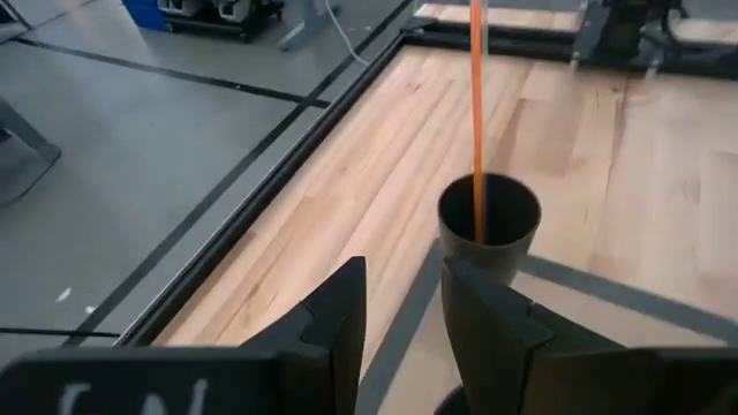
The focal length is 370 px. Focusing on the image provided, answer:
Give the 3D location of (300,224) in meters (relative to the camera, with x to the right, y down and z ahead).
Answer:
(-0.091, 0.017, 0.474)

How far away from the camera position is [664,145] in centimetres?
47.6

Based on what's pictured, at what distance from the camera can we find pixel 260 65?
2.619m

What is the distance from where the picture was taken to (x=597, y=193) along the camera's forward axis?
442 mm

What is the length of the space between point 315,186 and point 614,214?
36.7cm

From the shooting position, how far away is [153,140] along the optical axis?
220.1cm

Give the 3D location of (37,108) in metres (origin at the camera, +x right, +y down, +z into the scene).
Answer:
(-2.358, -0.721, 2.606)

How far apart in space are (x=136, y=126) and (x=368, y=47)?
1.589 metres

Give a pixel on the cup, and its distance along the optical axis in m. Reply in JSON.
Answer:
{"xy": [490, 225], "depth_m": 0.330}

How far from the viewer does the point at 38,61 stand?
3.122 metres

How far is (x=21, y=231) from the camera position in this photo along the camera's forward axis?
1.817 metres

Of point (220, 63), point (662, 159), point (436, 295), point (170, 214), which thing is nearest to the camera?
point (436, 295)

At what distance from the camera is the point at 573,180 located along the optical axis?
460 mm

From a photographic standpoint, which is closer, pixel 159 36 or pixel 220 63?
pixel 220 63

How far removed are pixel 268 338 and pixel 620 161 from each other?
0.532 metres

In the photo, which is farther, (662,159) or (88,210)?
(88,210)

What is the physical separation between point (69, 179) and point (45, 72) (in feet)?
5.326

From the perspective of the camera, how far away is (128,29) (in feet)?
11.046
